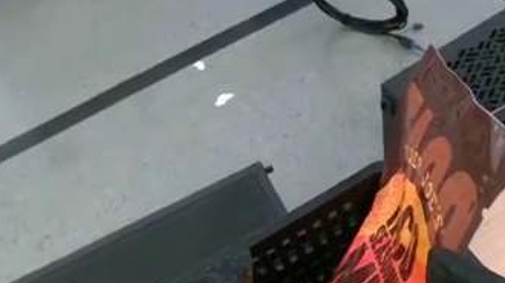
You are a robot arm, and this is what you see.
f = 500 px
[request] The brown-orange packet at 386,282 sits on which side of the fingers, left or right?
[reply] Right.
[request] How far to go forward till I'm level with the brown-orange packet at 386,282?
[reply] 3.9 centimeters.
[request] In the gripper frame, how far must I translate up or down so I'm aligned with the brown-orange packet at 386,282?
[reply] Down 2.8 centimeters.
